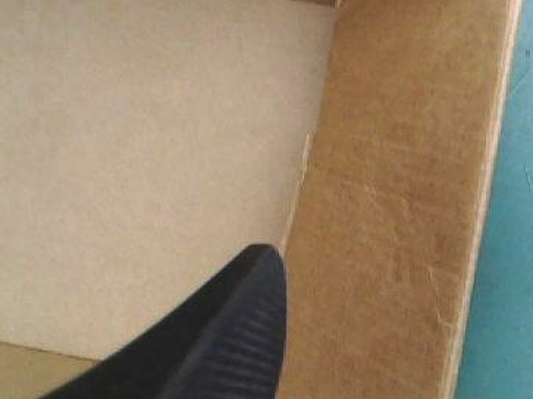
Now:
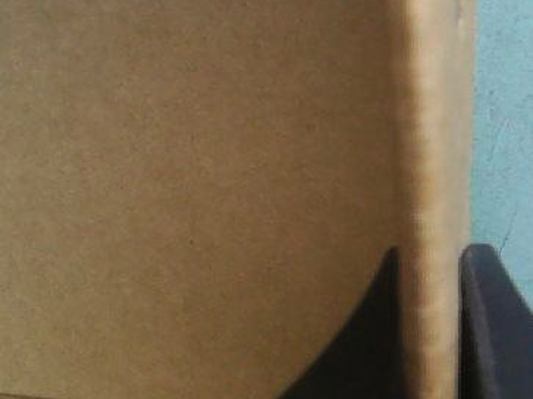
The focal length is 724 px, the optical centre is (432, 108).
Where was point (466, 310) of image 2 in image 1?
on the gripper
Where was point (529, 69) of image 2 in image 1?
out of view
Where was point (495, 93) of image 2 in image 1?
out of view
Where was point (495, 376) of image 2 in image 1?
on the gripper
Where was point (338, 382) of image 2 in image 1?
on the gripper
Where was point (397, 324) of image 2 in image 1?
on the gripper
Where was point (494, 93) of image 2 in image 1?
out of view
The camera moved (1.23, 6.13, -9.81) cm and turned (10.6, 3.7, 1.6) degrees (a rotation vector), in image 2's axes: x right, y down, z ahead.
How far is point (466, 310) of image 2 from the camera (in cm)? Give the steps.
Match in image 1: it moves with the camera, so can't triangulate
Depth ≈ 9.6 cm
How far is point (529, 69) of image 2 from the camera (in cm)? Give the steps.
Match in image 1: out of view, so can't triangulate
Depth ≈ 41.9 cm
